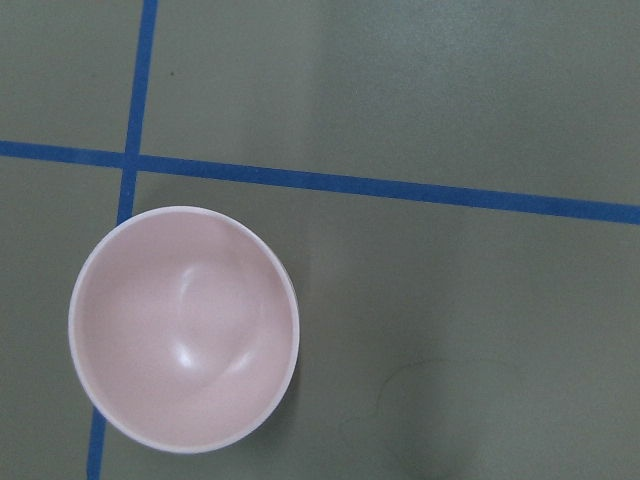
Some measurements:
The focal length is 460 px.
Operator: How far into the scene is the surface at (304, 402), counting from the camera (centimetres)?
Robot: 28.1
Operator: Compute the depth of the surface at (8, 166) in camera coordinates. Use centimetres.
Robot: 31.1
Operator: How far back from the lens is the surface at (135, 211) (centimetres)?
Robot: 29.8
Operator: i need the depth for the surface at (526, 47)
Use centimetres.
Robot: 25.9
